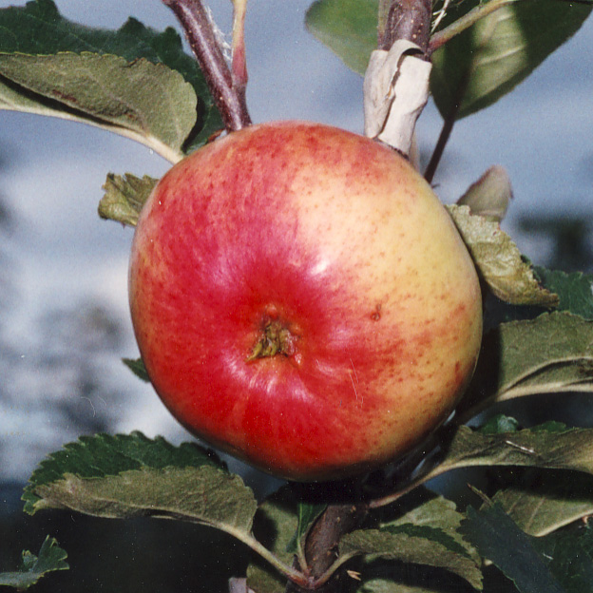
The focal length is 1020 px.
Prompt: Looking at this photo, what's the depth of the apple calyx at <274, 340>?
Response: 0.220 m.

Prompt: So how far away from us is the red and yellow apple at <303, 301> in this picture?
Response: 0.212 m.

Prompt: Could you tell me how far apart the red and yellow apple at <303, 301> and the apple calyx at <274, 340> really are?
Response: 0.013 m.

